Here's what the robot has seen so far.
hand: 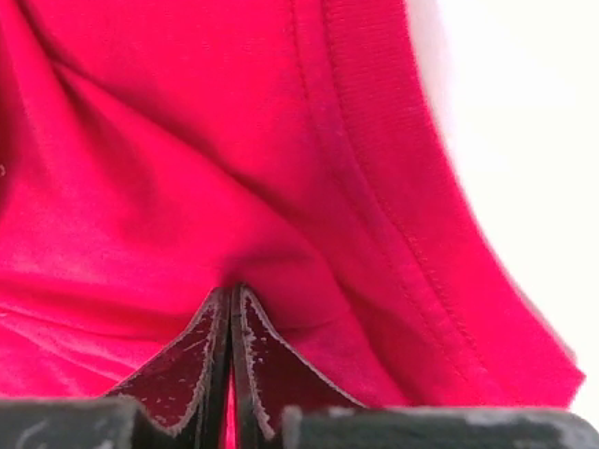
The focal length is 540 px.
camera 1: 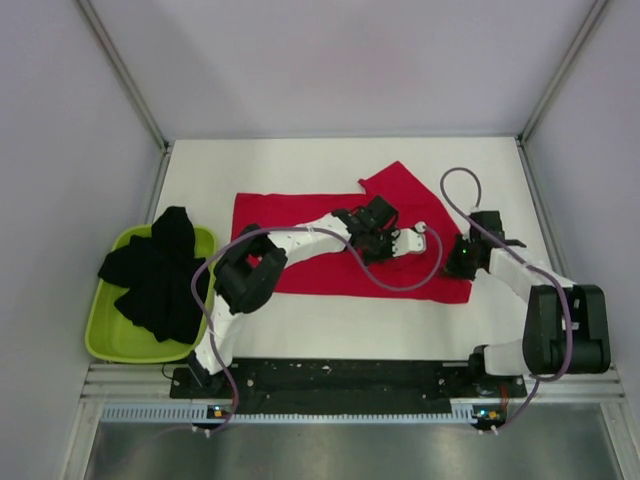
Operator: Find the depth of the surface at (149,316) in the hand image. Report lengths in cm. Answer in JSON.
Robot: {"answer_cm": 16.2}
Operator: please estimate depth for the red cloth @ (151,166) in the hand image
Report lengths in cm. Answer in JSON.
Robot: {"answer_cm": 13.5}
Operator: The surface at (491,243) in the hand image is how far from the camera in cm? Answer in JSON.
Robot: {"answer_cm": 12.3}
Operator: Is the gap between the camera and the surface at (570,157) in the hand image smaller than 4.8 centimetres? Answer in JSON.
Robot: {"answer": false}
